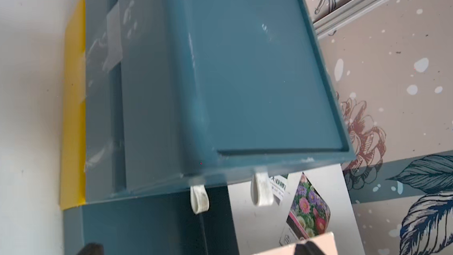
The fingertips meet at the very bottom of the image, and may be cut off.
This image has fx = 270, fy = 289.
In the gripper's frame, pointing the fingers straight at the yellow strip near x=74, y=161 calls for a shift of 119 millimeters left and 72 millimeters down.
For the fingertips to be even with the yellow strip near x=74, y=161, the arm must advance 137 millimeters.
